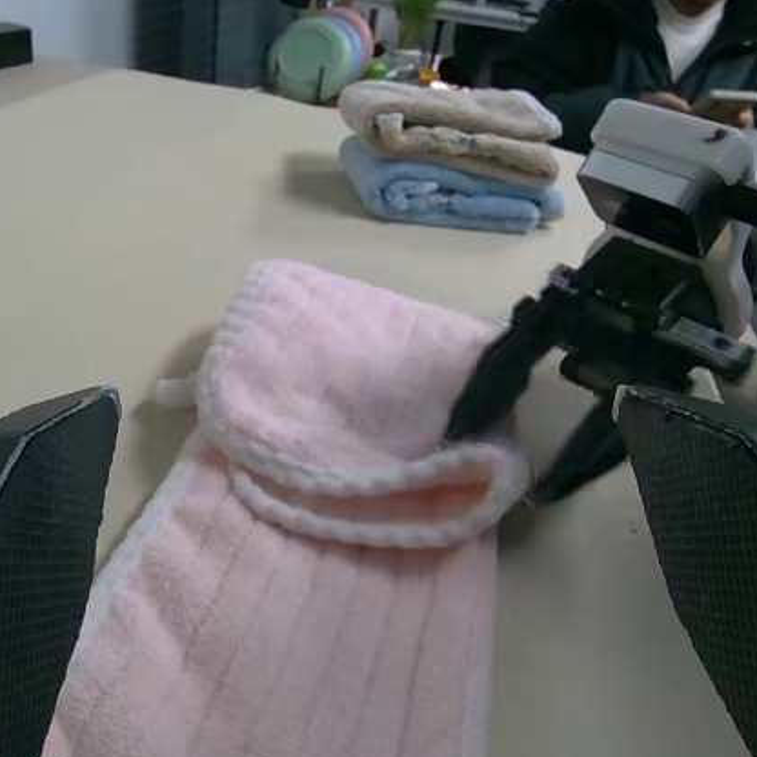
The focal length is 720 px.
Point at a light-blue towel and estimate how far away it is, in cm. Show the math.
Pixel: (413, 191)
Edge pixels: (346, 171), (545, 222)
Apparent size = √((545 - 346)² + (222 - 171)²) = 205 px
Actual size ≈ 15.8 cm
Distance from the camera = focal length · actual size / apparent size = 720 · 15.8 / 205 = 55.5 cm
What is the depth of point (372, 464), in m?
0.272
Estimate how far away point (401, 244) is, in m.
0.502
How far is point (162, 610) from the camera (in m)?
0.213
